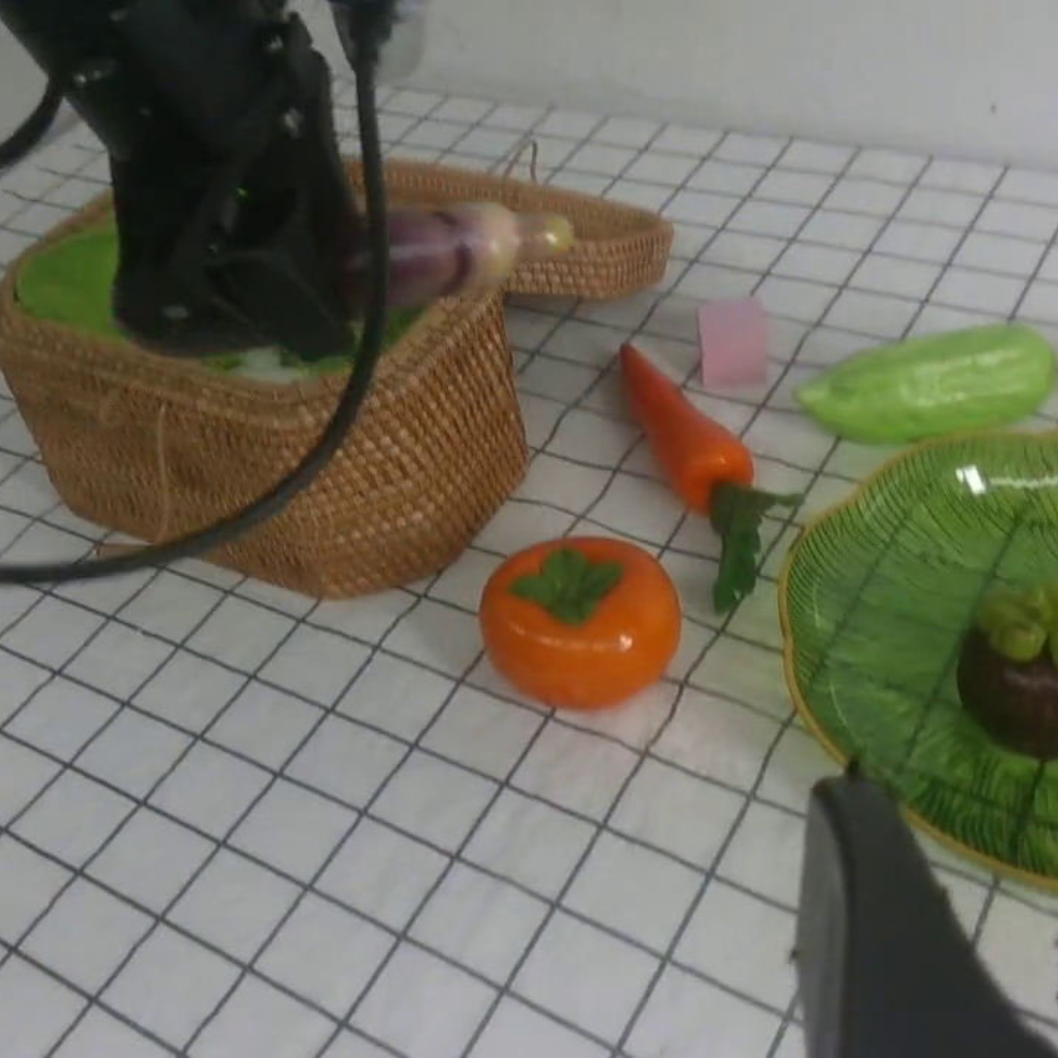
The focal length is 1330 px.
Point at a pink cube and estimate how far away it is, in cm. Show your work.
Location: (732, 341)
Edge pixels: (733, 299), (733, 394)
Span in the image = 394 - 299 = 95 px
Physical span ~ 5.3 cm
Depth = focal length * physical span / span in the image = 1330 * 5.3 / 95 = 74.2 cm
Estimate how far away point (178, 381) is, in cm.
62.4
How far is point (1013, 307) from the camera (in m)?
0.767
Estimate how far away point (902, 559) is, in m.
0.632
